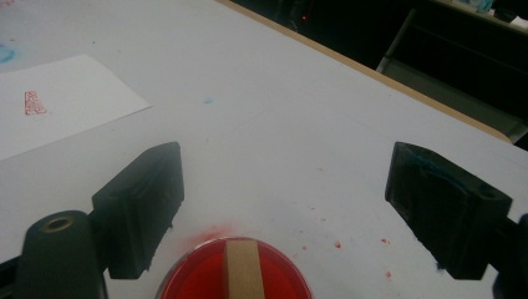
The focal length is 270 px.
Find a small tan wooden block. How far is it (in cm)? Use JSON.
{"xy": [243, 273], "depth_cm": 12.0}
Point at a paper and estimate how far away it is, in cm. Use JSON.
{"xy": [62, 96], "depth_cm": 22.9}
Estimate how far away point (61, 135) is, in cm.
19.8
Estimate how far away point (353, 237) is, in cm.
19.4
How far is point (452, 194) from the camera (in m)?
0.069
